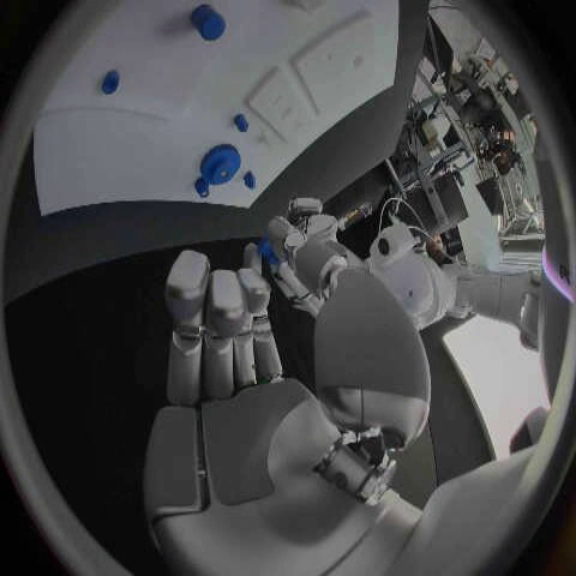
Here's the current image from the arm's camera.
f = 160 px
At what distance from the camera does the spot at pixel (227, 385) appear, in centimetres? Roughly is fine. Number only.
8
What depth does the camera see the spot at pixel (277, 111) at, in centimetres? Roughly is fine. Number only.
16
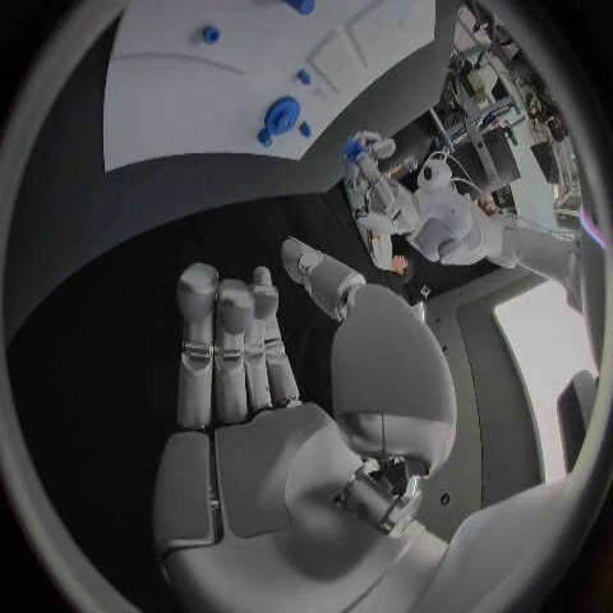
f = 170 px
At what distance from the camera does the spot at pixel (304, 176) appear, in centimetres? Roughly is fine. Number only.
49
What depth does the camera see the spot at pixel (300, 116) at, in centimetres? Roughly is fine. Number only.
23
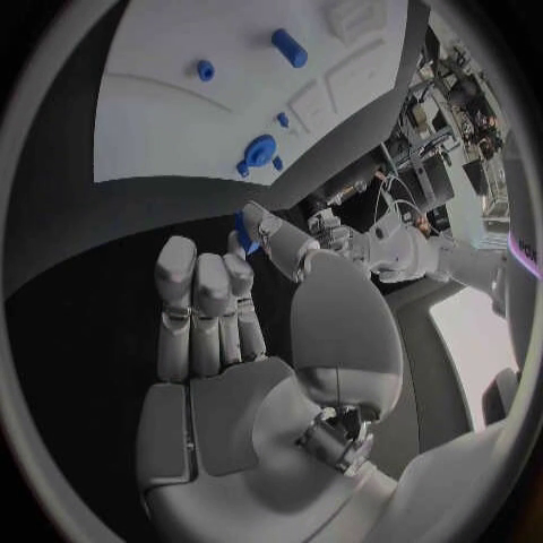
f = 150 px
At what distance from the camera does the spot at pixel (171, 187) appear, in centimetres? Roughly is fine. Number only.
20
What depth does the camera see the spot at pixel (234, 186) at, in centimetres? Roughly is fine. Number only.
32
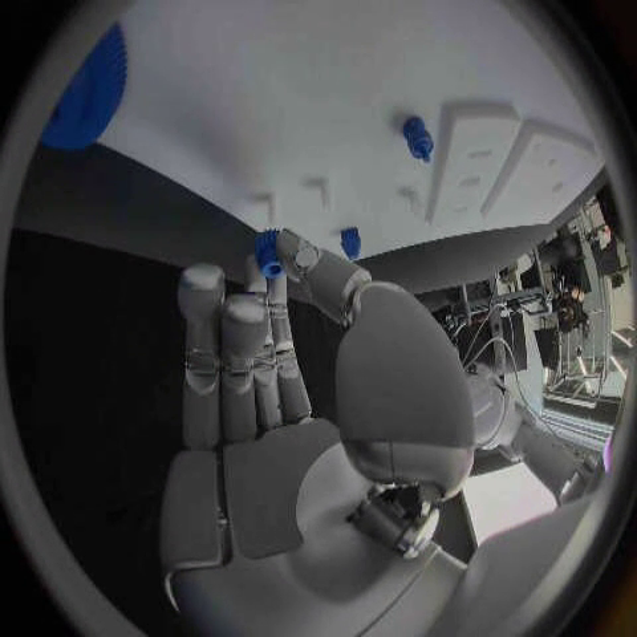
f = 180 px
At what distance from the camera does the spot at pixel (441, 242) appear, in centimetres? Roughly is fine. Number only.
21
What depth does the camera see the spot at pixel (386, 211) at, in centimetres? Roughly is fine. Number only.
15
